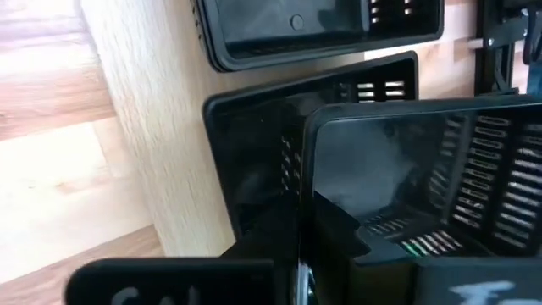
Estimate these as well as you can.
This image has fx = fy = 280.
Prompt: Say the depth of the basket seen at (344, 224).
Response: 74 mm.

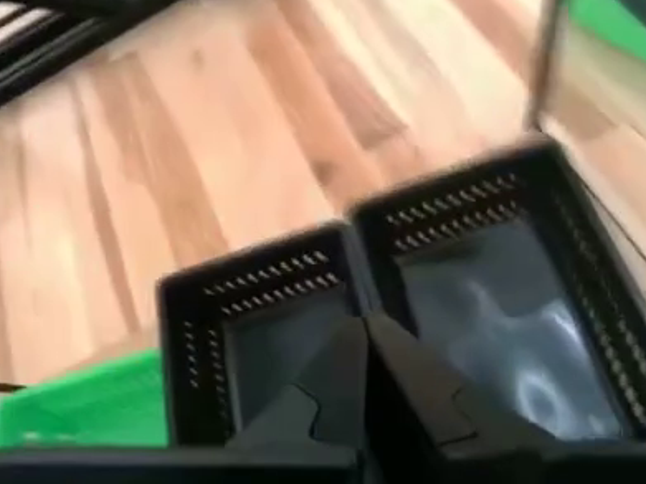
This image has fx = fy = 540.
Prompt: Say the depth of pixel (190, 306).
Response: 329 mm.

